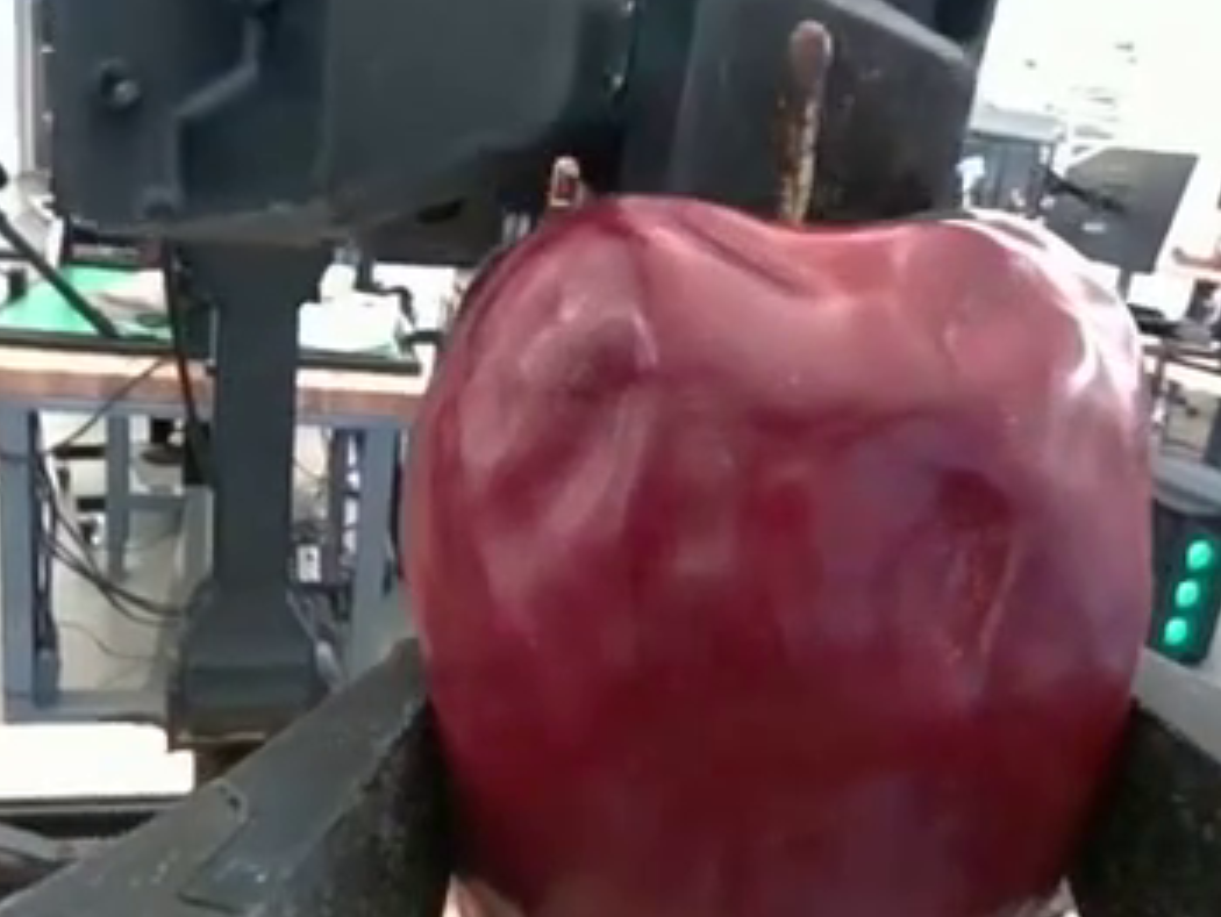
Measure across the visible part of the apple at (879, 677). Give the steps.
Actual size ≈ 5.3 cm
Endpoints: (420, 643), (1133, 696)
Size in the image = √((1133 − 420)² + (696 − 643)²) = 715 px
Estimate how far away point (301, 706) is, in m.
0.62
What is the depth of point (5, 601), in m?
2.02
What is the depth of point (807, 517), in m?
0.07
